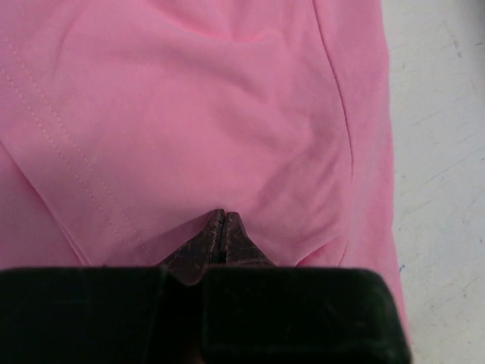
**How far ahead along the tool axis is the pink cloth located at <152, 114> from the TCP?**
About 1.4 inches.

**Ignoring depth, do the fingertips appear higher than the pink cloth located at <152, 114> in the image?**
No.

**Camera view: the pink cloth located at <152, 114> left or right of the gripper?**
Left, as far as I can tell.

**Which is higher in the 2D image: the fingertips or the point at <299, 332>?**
The fingertips are higher in the 2D image.

